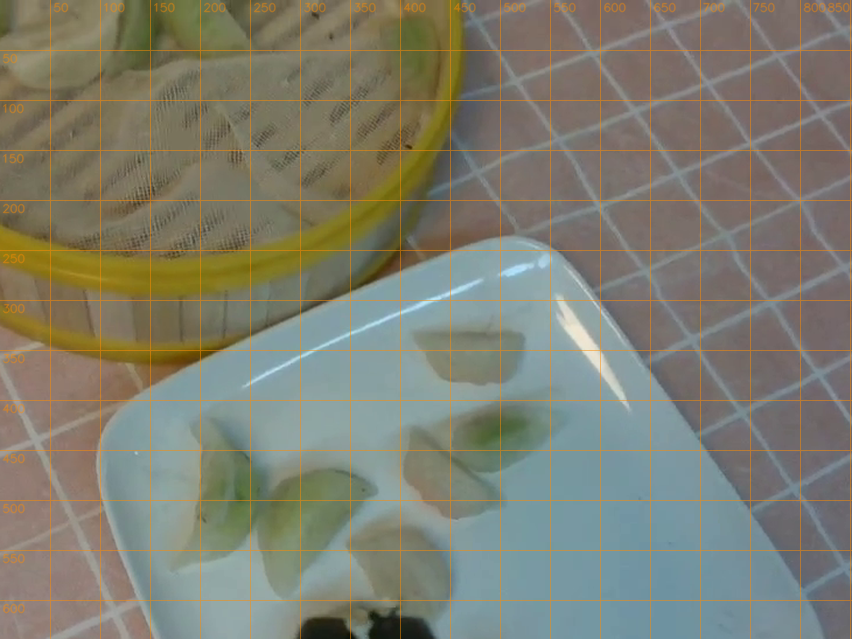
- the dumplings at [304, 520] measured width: 30 millimeters
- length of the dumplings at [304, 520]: 47 millimeters
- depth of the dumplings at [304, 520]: 409 millimeters
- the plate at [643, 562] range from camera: 439 millimeters
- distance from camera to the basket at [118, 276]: 383 millimeters
